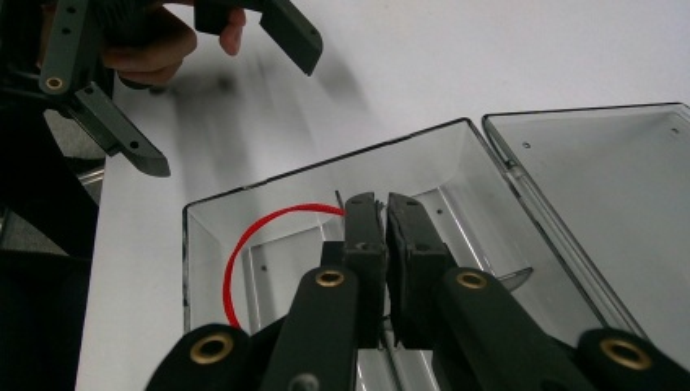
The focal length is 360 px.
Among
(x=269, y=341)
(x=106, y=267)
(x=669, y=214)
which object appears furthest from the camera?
(x=106, y=267)

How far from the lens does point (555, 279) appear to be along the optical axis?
0.379 ft

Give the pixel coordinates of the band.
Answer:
[241,245]

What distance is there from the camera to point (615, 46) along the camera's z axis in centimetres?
22.0

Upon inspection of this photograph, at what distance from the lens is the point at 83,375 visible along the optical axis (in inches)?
6.17

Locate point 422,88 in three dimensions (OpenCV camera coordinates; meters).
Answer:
(0.050, -0.068, 0.226)

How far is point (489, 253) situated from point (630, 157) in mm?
91

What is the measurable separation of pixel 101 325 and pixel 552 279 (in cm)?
19.6

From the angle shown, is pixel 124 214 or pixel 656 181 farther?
pixel 124 214

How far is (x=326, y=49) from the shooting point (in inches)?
10.42

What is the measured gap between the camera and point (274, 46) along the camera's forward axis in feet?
0.908

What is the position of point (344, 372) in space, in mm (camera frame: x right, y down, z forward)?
(0, 23, 47)

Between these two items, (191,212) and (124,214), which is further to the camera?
(124,214)

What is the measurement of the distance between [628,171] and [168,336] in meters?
0.232

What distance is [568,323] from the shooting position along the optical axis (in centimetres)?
11.6

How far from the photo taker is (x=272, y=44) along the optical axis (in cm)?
27.8

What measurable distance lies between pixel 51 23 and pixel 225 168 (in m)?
0.101

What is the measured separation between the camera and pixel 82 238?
0.380 meters
